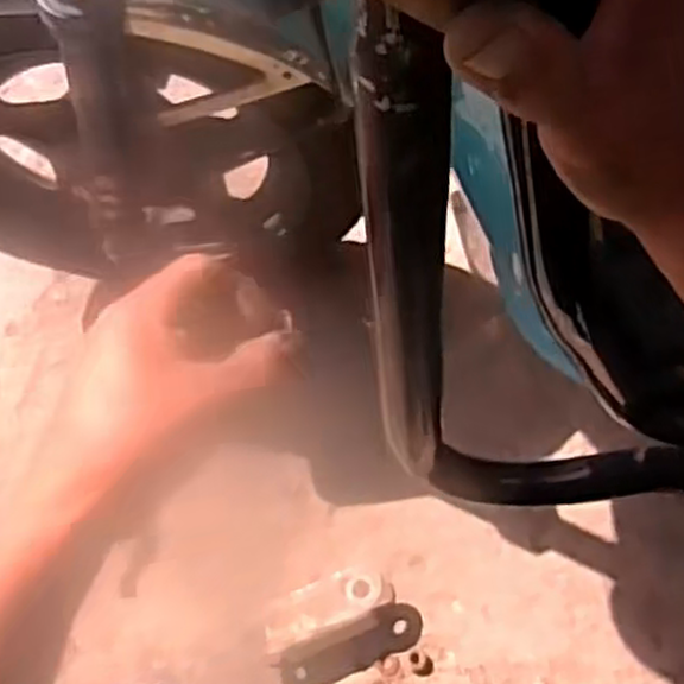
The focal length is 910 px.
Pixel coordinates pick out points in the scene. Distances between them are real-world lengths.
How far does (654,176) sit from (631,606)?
0.64 meters

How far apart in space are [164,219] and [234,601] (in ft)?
1.21

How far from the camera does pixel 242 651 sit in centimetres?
87.7

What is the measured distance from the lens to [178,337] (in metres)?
0.42

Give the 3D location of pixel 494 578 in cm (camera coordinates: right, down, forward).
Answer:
(14.5, 21.5, 85.7)

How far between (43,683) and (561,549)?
1.837 feet

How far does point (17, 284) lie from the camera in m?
1.15

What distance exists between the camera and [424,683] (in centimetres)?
83.3

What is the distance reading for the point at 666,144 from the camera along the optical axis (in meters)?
0.25

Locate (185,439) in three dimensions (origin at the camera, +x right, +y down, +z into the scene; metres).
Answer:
(-0.139, 0.088, 0.912)

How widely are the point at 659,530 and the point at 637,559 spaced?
0.111ft

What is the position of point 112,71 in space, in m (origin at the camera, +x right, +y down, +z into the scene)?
(-0.158, -0.193, 0.661)

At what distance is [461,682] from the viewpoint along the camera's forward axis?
82.5 cm

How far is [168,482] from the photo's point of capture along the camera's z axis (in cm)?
90.7

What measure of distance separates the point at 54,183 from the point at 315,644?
506 millimetres

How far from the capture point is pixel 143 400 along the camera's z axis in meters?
0.40

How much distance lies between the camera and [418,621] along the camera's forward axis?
0.86 m
